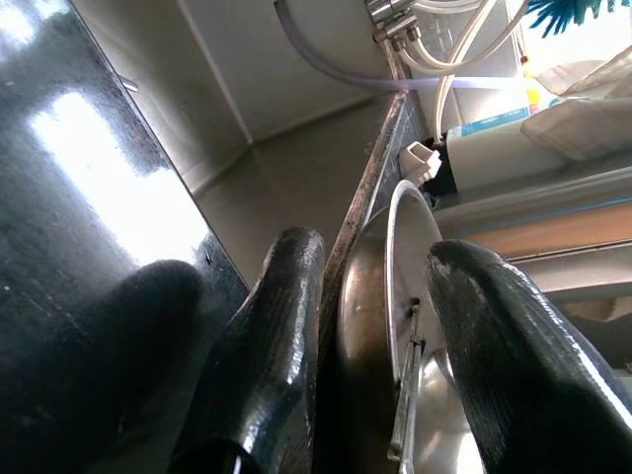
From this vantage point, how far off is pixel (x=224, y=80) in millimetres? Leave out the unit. 513
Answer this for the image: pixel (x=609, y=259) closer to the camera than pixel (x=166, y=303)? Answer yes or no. no
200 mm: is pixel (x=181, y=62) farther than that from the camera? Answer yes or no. yes
